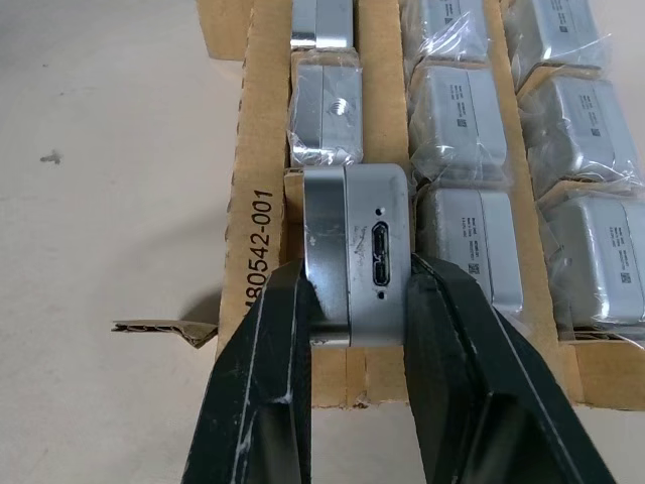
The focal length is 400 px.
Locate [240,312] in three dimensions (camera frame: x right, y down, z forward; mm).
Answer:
(-22, 20, 112)

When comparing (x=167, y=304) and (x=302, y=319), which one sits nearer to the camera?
(x=302, y=319)

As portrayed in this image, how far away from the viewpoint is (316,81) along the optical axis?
0.438 ft

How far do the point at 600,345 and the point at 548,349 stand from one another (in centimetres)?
1.7

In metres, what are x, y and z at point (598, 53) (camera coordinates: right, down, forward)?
(0.102, -0.067, 0.144)

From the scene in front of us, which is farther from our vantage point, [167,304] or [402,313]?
[167,304]

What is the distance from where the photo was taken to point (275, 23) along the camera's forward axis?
0.506ft

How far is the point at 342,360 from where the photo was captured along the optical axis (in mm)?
111

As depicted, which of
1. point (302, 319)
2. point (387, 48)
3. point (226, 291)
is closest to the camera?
point (302, 319)

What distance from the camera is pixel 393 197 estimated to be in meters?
0.09

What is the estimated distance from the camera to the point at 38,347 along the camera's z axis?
0.14 m

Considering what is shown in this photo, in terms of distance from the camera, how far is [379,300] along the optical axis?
0.278 ft

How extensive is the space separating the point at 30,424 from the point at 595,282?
0.601ft

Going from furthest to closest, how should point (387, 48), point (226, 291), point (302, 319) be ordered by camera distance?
point (387, 48) → point (226, 291) → point (302, 319)

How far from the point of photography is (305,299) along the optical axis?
80 millimetres

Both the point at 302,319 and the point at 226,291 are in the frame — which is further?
the point at 226,291

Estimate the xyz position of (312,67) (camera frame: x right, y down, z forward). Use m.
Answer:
(-0.002, -0.058, 0.135)

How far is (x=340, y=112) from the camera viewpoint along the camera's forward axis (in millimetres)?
131

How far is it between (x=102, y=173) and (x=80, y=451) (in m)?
0.10

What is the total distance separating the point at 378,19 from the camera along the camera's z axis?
15.3 cm

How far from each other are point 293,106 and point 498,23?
0.09 metres

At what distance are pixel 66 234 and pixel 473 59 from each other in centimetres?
16.4

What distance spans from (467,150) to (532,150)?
0.03m
